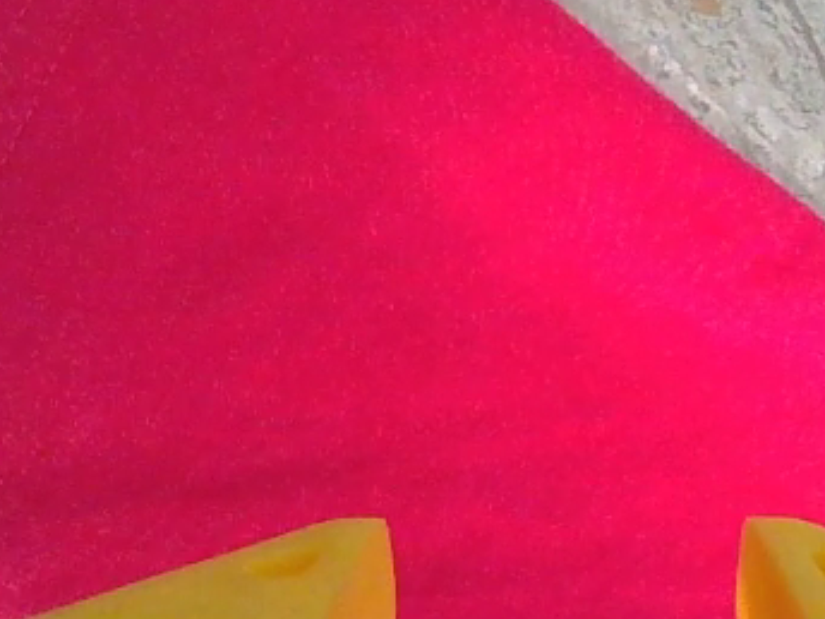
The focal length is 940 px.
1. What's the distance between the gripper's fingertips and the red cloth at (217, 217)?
8.1 cm.
